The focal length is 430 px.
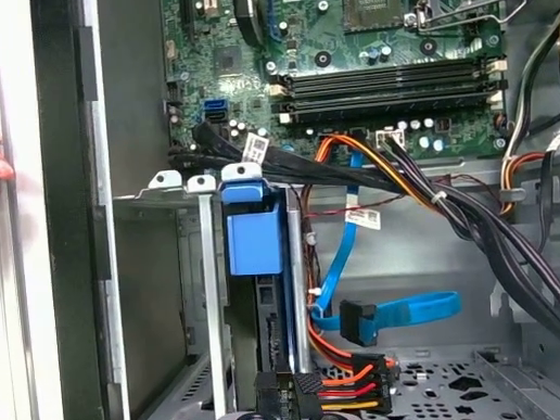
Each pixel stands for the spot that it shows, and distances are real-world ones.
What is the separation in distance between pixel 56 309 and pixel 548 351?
29.4 cm

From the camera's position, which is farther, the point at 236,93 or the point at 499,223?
the point at 236,93

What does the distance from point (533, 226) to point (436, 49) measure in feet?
0.47

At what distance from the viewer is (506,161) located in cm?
30.0

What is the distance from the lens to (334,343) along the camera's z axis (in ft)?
1.11

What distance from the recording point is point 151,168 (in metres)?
0.27

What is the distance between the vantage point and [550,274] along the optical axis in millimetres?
219

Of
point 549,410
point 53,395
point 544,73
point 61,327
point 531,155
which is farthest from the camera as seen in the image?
point 53,395

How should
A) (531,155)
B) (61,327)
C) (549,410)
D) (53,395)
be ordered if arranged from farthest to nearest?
(53,395) → (531,155) → (549,410) → (61,327)

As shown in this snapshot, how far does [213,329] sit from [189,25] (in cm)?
24.3

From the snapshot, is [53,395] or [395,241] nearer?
[395,241]

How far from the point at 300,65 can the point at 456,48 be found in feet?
0.36

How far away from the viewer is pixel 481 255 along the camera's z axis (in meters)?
0.33

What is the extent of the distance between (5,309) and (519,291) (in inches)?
15.39

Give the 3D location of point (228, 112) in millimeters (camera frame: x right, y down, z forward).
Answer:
(-39, -74, 328)

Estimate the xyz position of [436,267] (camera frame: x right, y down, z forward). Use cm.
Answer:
(11.9, 4.4, 33.2)

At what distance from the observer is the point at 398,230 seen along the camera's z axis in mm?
335

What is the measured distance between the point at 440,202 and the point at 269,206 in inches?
4.59

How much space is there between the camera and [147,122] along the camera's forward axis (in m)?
0.28

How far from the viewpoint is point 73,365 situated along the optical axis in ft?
0.57

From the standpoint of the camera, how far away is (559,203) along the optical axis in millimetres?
255

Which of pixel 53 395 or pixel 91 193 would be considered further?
pixel 53 395

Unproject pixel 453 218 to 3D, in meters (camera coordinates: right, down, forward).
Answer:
(0.100, 0.005, 0.255)
